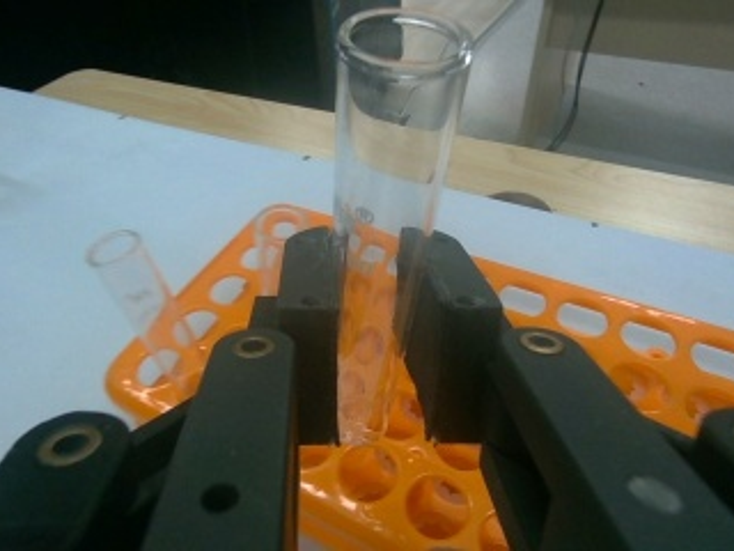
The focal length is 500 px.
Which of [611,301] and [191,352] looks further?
[611,301]

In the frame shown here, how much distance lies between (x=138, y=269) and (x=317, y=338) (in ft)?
0.264

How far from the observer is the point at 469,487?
151mm

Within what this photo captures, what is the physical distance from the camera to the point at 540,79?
1.441 metres

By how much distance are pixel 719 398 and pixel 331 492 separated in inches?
5.14

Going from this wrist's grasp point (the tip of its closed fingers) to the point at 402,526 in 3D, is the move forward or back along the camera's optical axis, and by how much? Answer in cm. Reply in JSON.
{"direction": "forward", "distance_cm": 3.2}

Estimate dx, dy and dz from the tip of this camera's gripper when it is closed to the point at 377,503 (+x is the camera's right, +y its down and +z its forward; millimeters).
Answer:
(2, 62, 36)

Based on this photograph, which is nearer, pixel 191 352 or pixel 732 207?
pixel 191 352

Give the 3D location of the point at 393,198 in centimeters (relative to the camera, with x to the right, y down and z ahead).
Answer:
(0.4, -1.1, 7.2)

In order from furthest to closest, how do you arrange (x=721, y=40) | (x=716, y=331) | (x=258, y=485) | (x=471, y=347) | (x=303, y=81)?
(x=303, y=81), (x=721, y=40), (x=716, y=331), (x=471, y=347), (x=258, y=485)

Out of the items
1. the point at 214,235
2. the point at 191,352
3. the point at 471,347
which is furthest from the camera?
the point at 214,235

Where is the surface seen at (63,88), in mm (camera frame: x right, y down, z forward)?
(-350, -216, 547)

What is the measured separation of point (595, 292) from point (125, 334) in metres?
0.230

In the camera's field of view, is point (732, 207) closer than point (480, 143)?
Yes

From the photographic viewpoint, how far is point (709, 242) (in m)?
0.317

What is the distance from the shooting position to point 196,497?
48 millimetres

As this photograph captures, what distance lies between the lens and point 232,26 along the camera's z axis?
1.270m

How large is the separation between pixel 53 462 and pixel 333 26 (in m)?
1.636

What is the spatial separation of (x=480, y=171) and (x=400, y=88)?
33.9cm

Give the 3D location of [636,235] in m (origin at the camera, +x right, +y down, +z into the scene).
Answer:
(0.155, -0.023, 0.297)

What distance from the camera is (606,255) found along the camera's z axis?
0.286 m

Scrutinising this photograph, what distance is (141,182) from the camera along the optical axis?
36.5 cm

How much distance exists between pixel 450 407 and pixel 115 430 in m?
0.052

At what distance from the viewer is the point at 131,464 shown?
59 millimetres

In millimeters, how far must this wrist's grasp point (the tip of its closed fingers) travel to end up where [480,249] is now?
194

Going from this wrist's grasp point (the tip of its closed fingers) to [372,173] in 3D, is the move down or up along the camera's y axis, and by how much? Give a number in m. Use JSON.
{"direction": "up", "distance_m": 0.021}

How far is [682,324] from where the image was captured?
192mm
